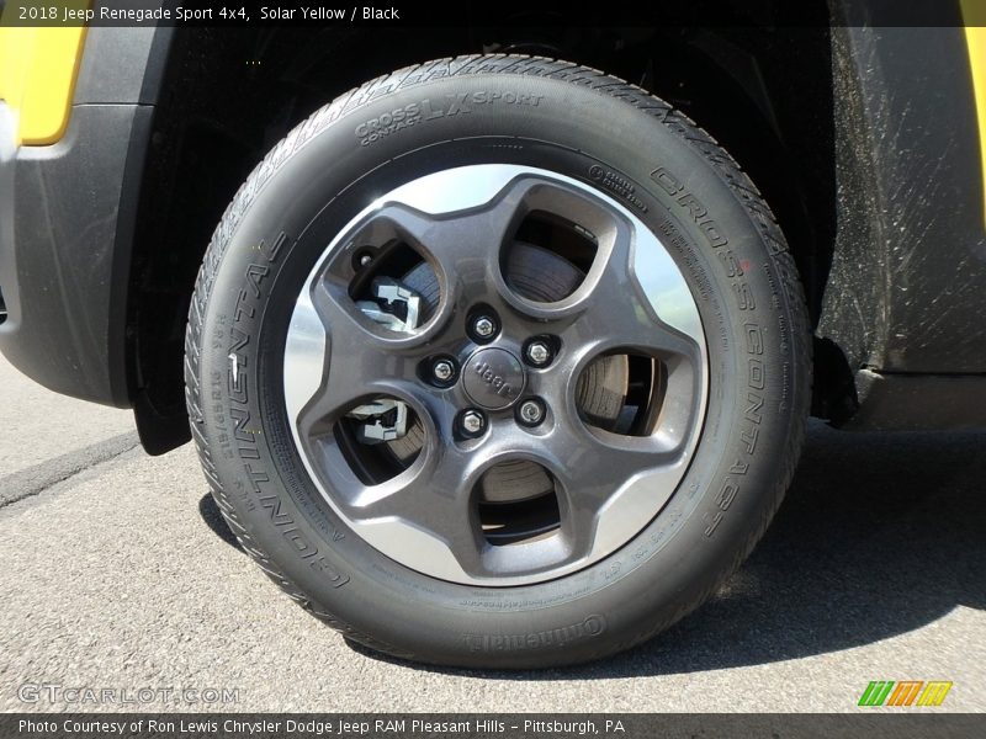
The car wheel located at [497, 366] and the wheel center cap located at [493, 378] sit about 14 millimeters from each other.
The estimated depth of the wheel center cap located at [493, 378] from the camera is 985 millimeters.
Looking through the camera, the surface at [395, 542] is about 996 millimeters away.
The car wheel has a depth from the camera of 985 millimeters.
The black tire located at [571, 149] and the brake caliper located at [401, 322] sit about 271 millimeters from each other.
